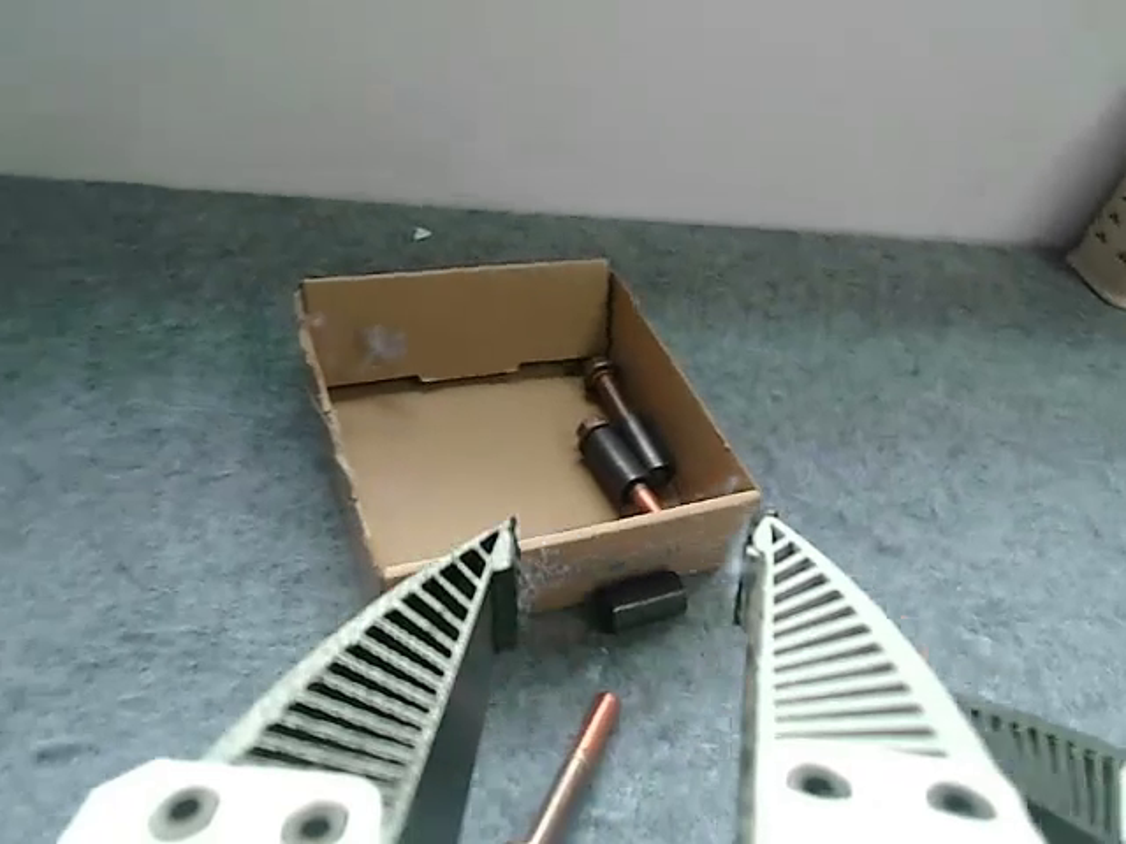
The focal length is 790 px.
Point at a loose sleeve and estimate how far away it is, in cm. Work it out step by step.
Position in the image: (636, 602)
Opposite edges: (593, 613), (683, 589)
Size in pixels = √((683 - 593)² + (613 - 589)²) = 93 px
Actual size ≈ 3.7 cm
Depth = focal length · actual size / size in pixels = 790 · 3.7 / 93 = 31.4 cm
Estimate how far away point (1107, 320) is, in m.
0.559
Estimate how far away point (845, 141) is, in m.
0.519
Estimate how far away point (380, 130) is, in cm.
46.0
